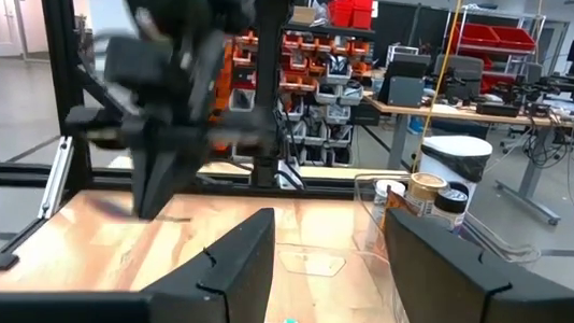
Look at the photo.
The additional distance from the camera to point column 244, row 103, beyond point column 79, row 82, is 6 feet.
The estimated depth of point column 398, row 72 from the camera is 7 feet.
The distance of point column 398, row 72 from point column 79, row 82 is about 6 feet.
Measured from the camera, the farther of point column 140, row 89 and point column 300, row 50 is point column 300, row 50.
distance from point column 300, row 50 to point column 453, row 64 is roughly 5 feet
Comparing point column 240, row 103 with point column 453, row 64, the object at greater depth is point column 453, row 64.
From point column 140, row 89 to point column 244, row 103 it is 7 feet.
